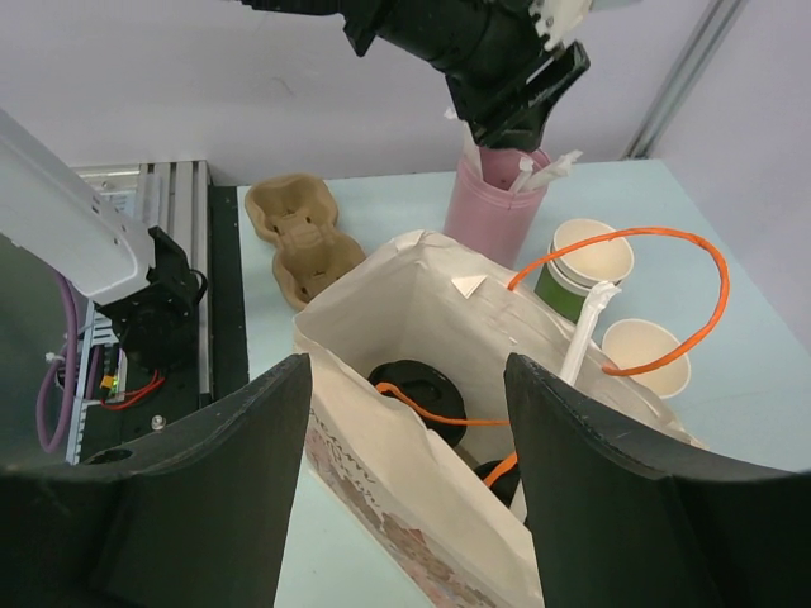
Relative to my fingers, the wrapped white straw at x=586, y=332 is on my right.
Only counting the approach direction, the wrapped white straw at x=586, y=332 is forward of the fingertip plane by 9 cm.
